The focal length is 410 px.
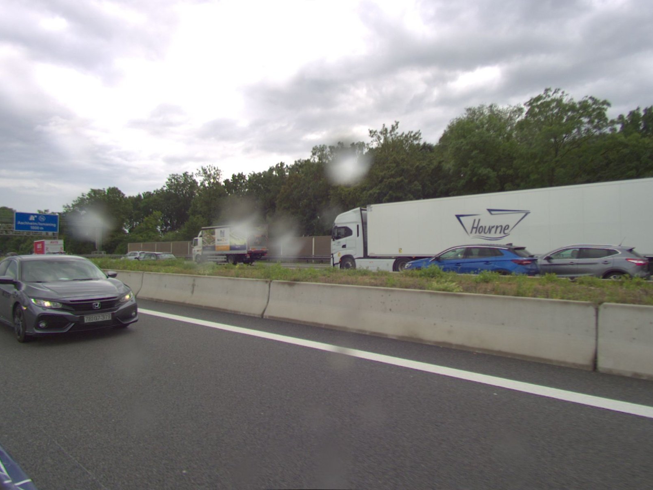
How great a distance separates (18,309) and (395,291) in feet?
25.0

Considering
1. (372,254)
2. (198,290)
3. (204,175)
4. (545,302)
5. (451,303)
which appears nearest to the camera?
(545,302)

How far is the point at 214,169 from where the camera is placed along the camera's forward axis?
70.0m

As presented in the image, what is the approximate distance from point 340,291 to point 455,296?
2.19 m

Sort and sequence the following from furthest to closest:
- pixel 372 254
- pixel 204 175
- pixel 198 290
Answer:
1. pixel 204 175
2. pixel 372 254
3. pixel 198 290

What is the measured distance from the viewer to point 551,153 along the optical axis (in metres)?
33.0

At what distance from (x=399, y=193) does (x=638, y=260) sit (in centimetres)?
2536

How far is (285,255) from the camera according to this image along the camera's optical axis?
4735cm

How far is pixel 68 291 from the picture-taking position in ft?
29.5

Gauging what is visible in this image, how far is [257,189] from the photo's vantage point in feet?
251

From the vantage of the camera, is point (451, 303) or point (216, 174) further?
point (216, 174)

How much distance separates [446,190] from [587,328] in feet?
117

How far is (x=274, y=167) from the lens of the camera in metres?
74.1

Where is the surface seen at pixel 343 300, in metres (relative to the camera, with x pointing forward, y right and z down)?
(7.57, 0.32, 1.01)

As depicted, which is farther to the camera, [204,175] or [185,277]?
[204,175]

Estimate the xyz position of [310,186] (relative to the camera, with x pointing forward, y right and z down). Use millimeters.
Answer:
(51428, -2063, -7132)

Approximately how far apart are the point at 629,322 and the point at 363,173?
40.9 metres

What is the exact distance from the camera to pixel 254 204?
71.6 meters

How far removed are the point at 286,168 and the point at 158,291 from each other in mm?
60121

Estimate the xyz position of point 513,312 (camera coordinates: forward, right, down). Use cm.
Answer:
(570, 257, 90)

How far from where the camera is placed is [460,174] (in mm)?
38491

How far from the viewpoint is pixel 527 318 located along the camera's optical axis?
5.62 meters

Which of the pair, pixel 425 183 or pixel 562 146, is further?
pixel 425 183
